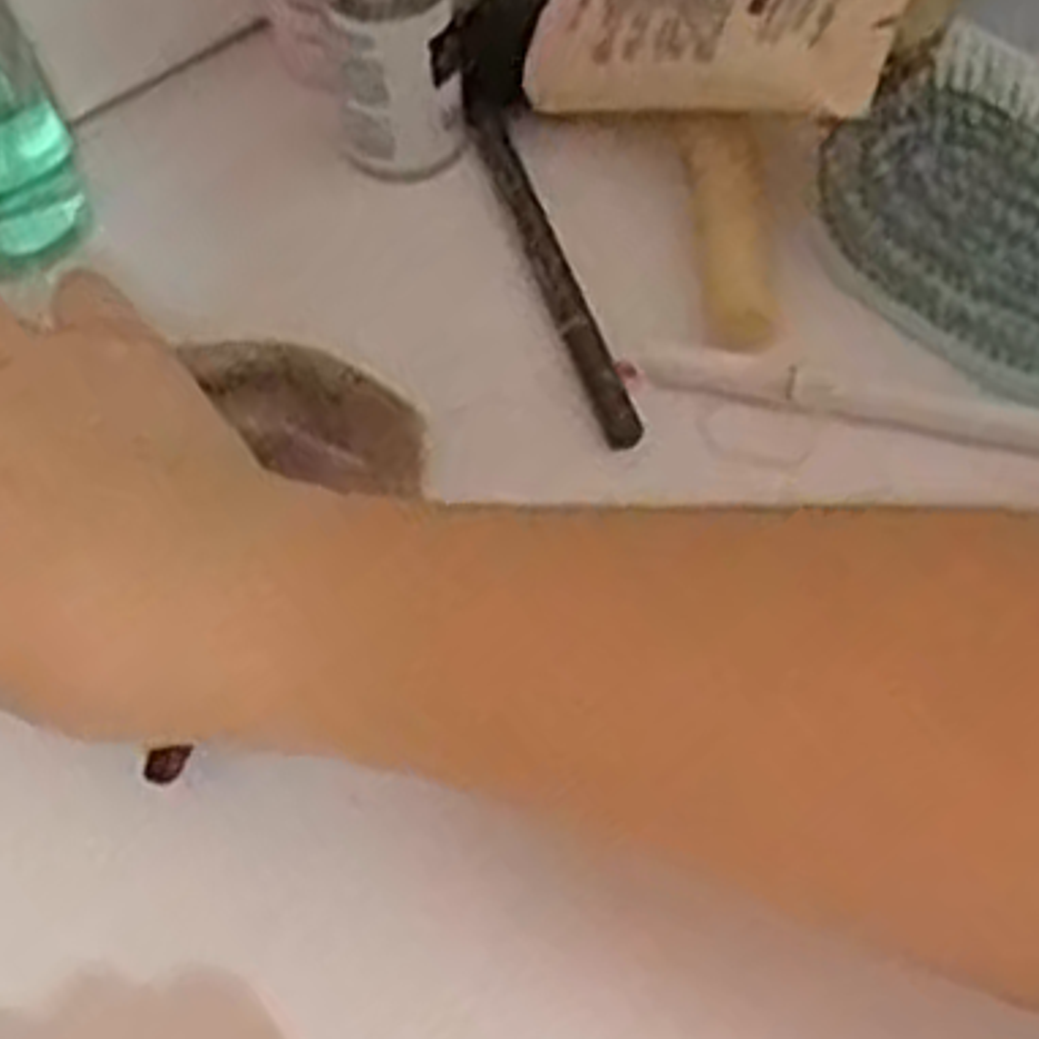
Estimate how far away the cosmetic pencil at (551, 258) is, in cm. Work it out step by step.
Edge pixels: (478, 107), (631, 448)
Physical span parallel to the image plane ~ 9.4 cm
Apparent span = sqrt((631 - 478)**2 + (448 - 107)**2) = 374 px
Focal length ~ 1830 px
Depth = focal length * physical span / apparent span = 1830 * 9.4 / 374 = 46.0 cm
